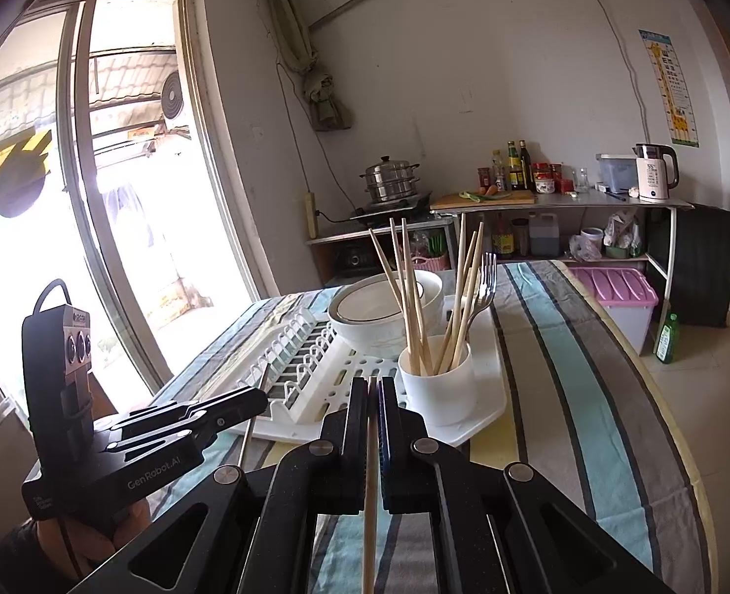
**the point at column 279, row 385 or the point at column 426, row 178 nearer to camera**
point at column 279, row 385

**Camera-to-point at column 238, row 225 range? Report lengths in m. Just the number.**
1.25

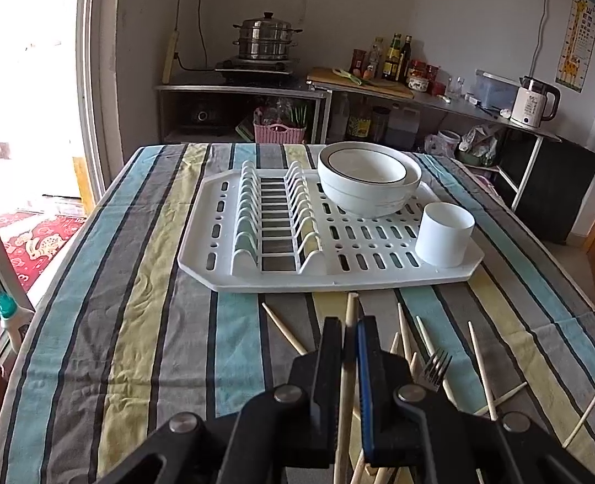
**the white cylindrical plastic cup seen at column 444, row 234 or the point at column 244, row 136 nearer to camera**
white cylindrical plastic cup seen at column 444, row 234

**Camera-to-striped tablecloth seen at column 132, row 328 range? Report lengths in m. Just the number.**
0.31

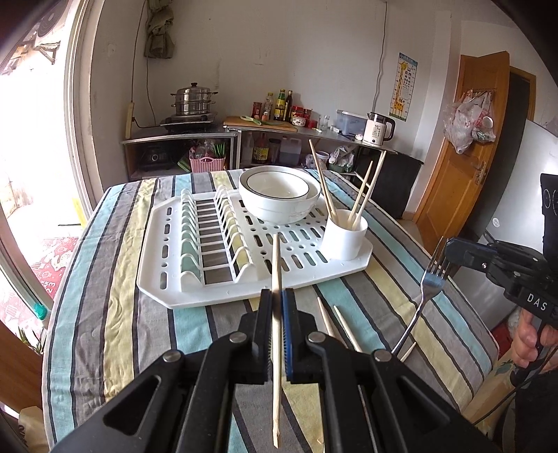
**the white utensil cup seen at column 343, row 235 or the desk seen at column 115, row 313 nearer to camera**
desk

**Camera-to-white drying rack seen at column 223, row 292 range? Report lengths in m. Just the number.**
0.27

